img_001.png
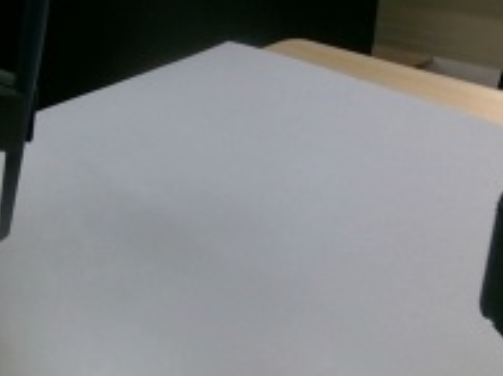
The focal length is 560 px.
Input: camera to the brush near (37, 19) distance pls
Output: about 178 mm
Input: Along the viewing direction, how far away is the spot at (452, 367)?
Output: about 267 mm
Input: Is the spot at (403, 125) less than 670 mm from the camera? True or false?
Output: true
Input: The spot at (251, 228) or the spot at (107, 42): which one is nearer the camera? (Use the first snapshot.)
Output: the spot at (251, 228)
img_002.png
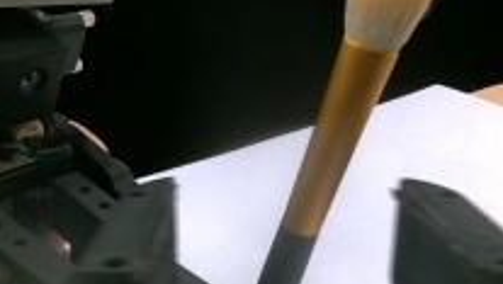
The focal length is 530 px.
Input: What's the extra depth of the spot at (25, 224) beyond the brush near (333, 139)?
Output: about 86 mm
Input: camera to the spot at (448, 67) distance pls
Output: about 1474 mm
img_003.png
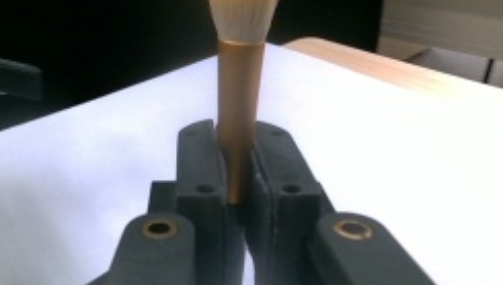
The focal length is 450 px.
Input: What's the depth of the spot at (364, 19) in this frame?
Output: about 1394 mm
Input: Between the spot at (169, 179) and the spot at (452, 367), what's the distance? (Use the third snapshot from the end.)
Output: about 224 mm
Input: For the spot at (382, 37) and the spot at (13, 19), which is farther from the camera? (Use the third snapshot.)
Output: the spot at (382, 37)
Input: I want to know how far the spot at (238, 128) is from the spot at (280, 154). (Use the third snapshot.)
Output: about 9 mm
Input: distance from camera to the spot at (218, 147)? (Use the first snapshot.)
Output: about 446 mm
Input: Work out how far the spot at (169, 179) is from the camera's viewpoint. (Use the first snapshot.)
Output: about 410 mm
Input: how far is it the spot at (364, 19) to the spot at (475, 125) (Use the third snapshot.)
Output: about 1048 mm
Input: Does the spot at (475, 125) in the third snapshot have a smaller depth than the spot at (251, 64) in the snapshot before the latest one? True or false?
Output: true
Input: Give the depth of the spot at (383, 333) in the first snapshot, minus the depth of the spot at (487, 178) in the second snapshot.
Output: -128 mm
